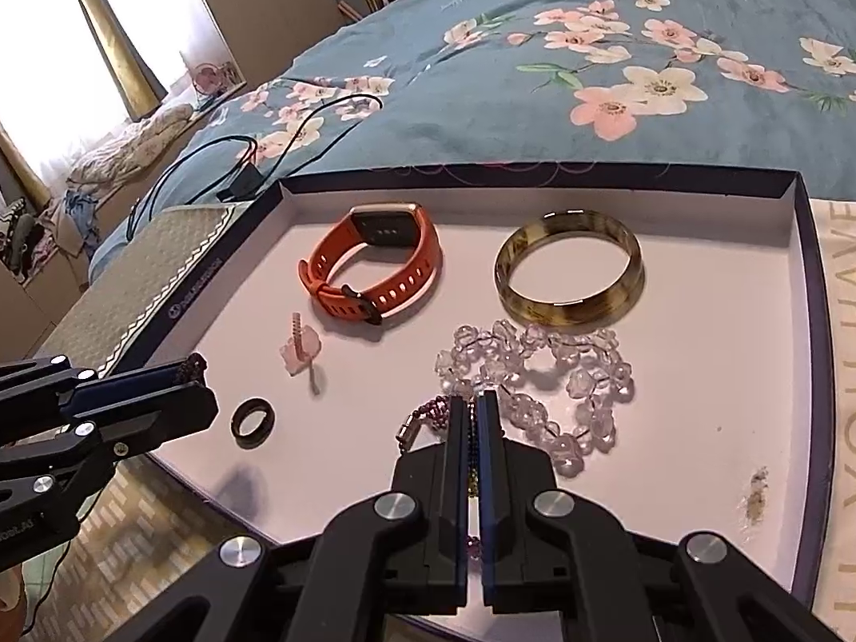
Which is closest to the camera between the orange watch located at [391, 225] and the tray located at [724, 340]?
tray

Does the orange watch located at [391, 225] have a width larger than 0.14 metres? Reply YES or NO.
NO

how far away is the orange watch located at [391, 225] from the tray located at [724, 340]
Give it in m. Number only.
0.161

